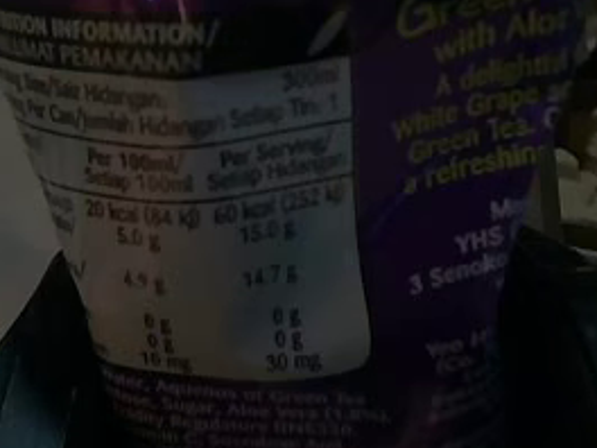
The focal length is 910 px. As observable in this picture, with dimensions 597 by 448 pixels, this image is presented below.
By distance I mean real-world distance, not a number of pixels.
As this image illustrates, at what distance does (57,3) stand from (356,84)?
0.067 feet

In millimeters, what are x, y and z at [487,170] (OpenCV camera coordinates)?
(14, -4, 65)

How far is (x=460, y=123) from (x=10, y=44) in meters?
0.032

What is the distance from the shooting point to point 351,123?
5.9 centimetres

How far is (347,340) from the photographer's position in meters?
0.067

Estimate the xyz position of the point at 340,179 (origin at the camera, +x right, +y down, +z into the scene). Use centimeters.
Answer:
(0.3, -0.3, 6.1)

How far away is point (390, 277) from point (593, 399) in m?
0.018

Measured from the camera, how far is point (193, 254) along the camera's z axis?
0.207ft

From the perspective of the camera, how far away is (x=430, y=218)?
0.212ft

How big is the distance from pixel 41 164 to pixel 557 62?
0.126 ft

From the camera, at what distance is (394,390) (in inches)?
2.75

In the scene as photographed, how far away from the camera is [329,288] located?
2.53 inches

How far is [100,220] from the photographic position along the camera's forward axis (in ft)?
0.212

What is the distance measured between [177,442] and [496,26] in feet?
0.134

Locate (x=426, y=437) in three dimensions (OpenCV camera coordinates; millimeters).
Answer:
(10, 17, 73)

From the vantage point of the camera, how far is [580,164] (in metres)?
0.774

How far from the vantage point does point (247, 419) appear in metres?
0.070
